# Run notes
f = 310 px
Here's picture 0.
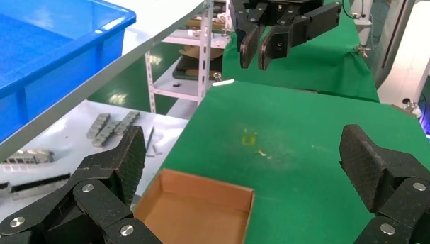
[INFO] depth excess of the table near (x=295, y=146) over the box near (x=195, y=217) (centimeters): 17.9
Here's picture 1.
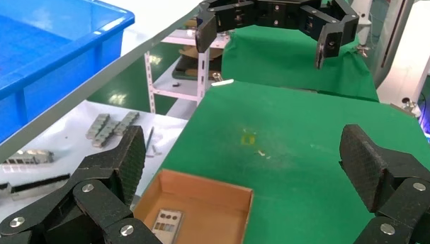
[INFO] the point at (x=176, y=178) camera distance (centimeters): 58.1
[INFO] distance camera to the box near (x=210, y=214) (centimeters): 56.4
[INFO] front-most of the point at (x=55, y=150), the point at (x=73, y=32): point at (x=73, y=32)
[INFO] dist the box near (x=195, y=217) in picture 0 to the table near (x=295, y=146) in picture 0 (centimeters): 30.8
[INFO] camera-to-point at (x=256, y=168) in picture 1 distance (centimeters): 67.1
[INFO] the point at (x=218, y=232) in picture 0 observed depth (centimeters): 53.4
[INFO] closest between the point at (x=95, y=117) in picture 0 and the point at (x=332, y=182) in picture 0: point at (x=332, y=182) in picture 0
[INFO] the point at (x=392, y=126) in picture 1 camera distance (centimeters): 81.5
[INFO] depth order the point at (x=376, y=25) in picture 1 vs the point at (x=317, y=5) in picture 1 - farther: point at (x=376, y=25) in picture 1
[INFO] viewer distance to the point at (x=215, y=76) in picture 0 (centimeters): 155.0
